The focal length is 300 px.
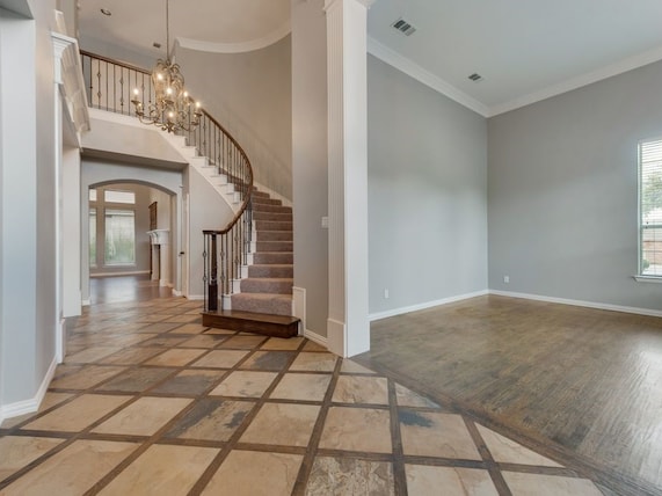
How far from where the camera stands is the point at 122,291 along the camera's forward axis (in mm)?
6848

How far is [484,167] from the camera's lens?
5.91 meters

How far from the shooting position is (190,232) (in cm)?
560

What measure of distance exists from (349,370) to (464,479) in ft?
4.07

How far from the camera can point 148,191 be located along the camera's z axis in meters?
12.0

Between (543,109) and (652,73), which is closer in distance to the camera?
(652,73)

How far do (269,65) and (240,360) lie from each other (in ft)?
20.6

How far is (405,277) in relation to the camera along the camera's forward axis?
454cm

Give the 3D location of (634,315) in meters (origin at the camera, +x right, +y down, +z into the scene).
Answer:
(4.35, 0.97, 4.09)

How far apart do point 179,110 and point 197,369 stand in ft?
11.5

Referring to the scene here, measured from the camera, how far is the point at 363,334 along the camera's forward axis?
285cm

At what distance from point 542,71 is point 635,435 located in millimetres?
5142

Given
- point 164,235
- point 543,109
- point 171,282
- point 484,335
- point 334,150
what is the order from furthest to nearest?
point 164,235 → point 171,282 → point 543,109 → point 484,335 → point 334,150

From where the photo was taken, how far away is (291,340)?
10.5 ft

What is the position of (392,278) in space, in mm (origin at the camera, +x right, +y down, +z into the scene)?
(919, 454, 4378)

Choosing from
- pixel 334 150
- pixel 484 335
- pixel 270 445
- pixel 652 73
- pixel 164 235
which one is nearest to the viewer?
pixel 270 445

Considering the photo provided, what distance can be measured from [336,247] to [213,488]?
1.92 metres

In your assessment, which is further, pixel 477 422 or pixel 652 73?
pixel 652 73

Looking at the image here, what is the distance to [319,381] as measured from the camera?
7.39ft

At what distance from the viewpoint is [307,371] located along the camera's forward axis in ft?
7.99

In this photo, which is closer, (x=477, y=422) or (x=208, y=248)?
(x=477, y=422)

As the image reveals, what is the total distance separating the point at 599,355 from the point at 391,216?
9.10 feet

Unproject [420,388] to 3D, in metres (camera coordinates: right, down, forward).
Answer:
(0.65, 1.02, 2.13)
